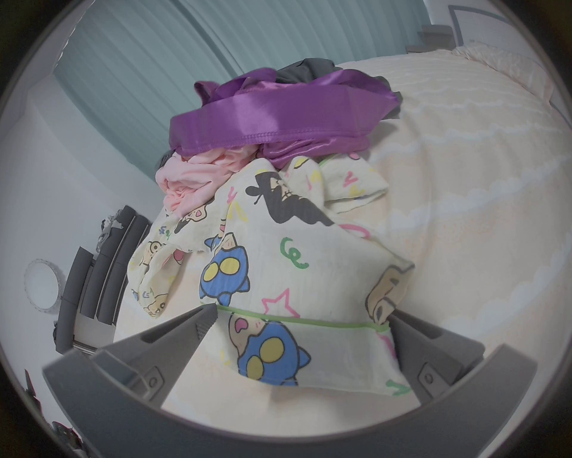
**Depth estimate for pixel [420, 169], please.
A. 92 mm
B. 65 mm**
A

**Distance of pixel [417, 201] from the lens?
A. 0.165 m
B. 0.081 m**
B

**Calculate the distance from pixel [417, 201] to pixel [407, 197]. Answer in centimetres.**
0.7 cm.

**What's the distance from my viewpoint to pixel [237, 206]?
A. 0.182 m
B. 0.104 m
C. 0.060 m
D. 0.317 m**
B

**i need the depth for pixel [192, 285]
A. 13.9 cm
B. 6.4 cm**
A

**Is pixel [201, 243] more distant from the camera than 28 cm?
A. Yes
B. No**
B

